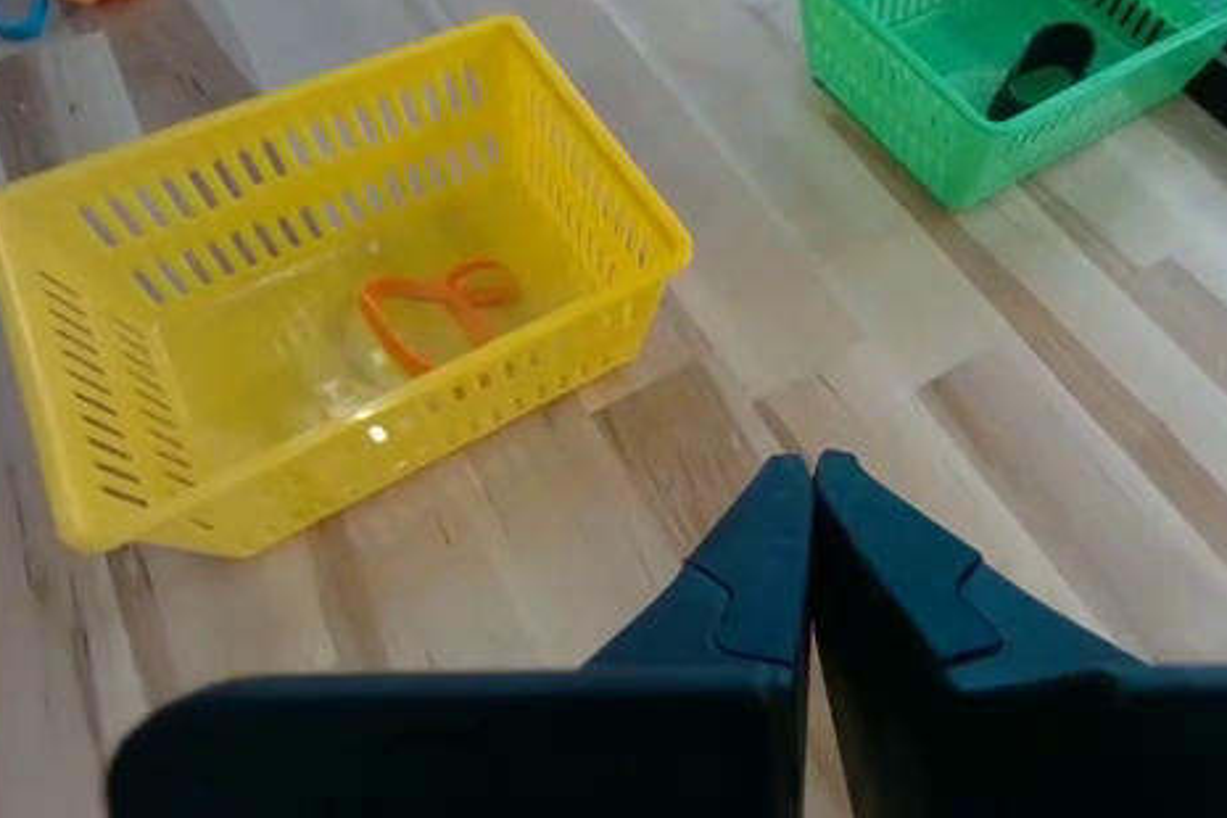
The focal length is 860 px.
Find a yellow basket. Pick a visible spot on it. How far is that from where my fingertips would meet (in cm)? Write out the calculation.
Where the fingertips would meet: pixel (820, 489), depth: about 10.9 cm
Yellow basket: pixel (328, 265), depth: about 27.7 cm
Ahead = object depth - fingertip depth = 27.7 - 10.9 = 16.8 cm
Right of the fingertips: about -14.3 cm
Down from the fingertips: about -4.4 cm
Straight-line distance = sqrt(ahead^2 + right^2 + down^2) = sqrt(16.8^2 + (-14.3)^2 + (-4.4)^2) = 22.5 cm
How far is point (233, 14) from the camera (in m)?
0.342
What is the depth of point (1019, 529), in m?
0.248
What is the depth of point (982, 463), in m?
0.258
